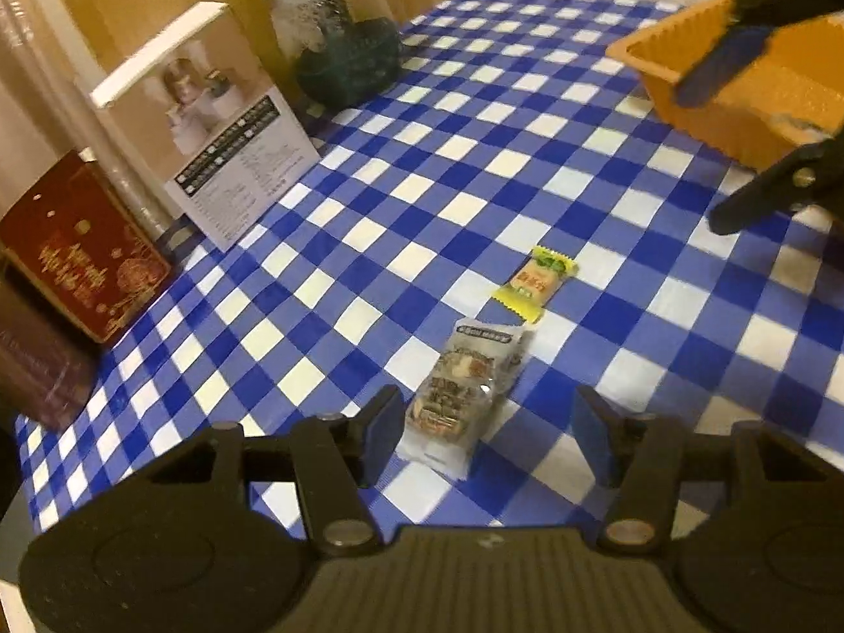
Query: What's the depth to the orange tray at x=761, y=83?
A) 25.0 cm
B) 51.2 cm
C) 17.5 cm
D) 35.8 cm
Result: D)
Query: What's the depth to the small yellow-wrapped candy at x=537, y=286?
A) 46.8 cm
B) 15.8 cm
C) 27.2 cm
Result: C)
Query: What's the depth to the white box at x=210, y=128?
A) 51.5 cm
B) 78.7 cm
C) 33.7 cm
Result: C)
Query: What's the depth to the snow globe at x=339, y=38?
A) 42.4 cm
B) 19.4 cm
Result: A)
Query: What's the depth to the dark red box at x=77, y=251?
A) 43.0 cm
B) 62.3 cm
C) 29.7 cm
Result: C)
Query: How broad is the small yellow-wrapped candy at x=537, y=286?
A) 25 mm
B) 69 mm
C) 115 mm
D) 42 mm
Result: A)
